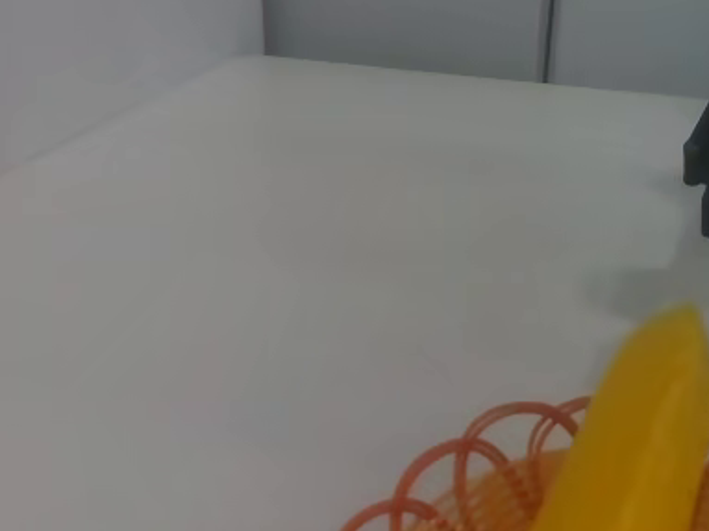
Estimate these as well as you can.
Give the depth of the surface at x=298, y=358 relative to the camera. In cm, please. 47.6 cm
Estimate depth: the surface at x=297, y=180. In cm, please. 66.9 cm
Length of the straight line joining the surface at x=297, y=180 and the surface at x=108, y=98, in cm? 17.4 cm
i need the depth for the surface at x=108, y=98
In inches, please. 30.2 in
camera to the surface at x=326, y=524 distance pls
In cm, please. 37.4 cm
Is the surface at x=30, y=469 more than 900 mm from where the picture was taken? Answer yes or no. no
